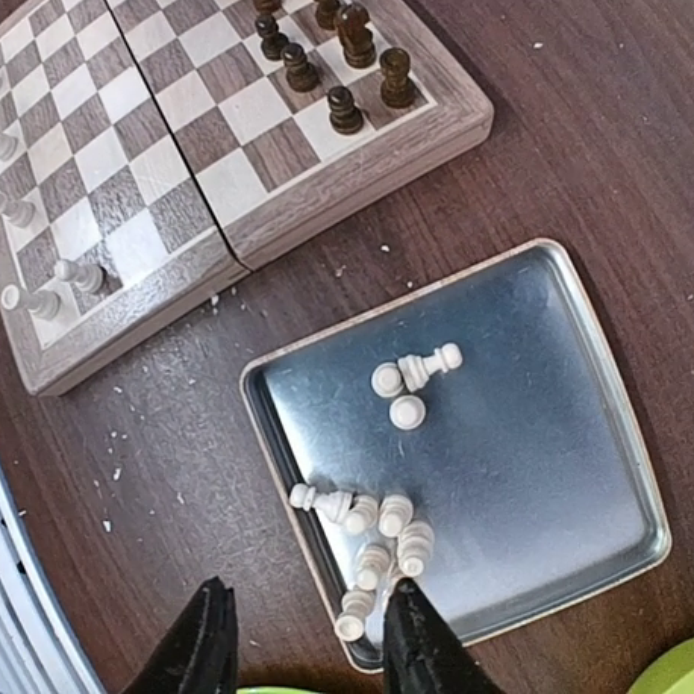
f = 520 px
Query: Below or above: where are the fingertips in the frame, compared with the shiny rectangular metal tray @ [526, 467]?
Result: below
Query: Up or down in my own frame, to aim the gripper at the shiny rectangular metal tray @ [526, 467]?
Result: down
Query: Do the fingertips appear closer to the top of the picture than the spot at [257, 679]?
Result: yes
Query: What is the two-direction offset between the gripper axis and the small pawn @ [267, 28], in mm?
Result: left: 18 millimetres; up: 131 millimetres
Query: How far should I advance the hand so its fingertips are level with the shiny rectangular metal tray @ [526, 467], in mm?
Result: 113 millimetres
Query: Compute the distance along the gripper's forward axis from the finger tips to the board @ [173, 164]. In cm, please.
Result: 20.0 centimetres
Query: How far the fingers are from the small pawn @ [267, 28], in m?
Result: 0.240 metres
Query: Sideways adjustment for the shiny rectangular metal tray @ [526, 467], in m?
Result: right: 0.105 metres
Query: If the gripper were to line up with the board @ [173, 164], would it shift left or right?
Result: left
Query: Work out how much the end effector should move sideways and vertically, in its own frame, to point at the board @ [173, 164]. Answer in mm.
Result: left: 67 millimetres; up: 63 millimetres
